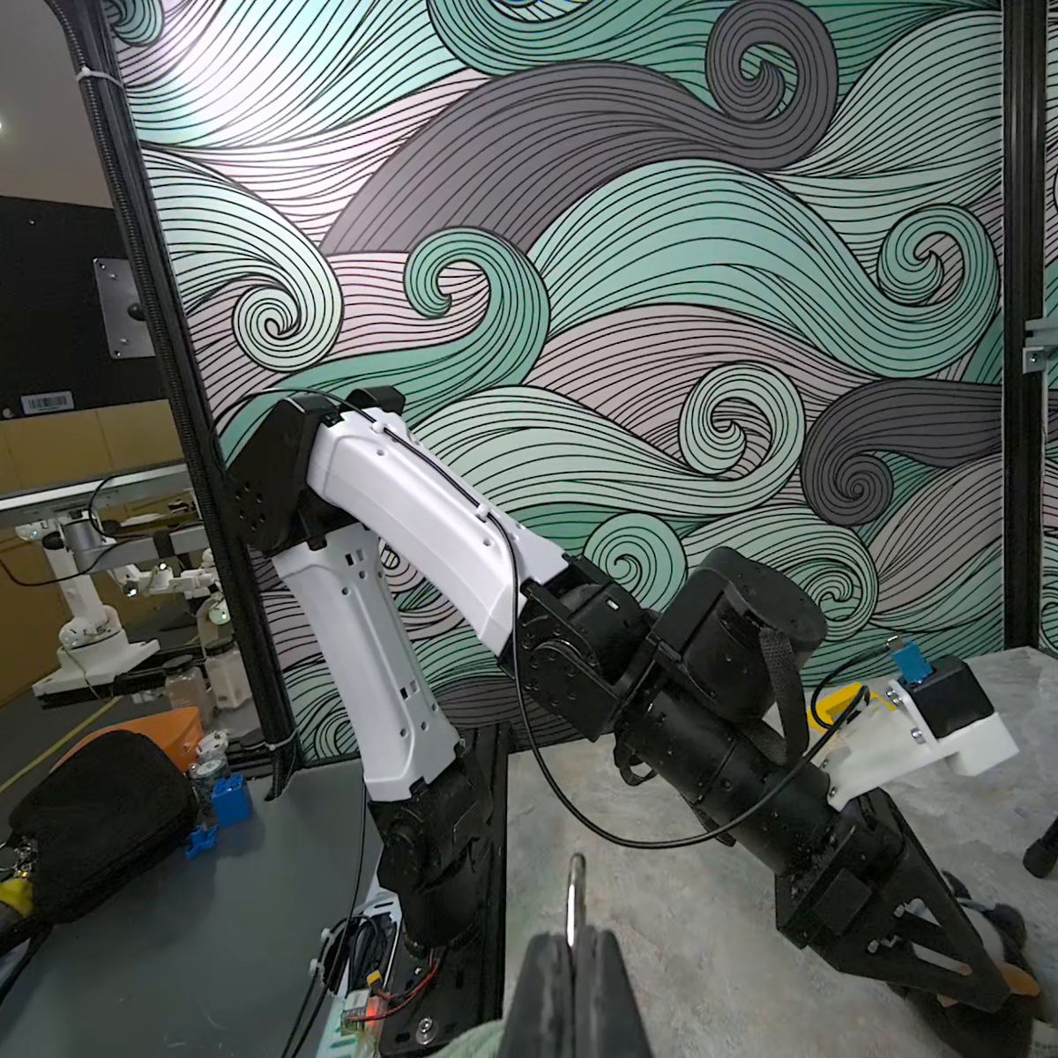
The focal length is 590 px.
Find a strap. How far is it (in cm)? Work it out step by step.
Pixel: (776, 644)
Edge pixels: (772, 627), (802, 754)
Apparent size = sqrt((802 - 772)^2 + (754 - 627)^2) = 130 px
True size ≈ 6.7 cm
Depth = focal length * true size / apparent size = 590 * 6.7 / 130 = 30.4 cm
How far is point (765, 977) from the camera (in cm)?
42.3
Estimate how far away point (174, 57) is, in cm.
60.7
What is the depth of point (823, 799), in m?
0.311
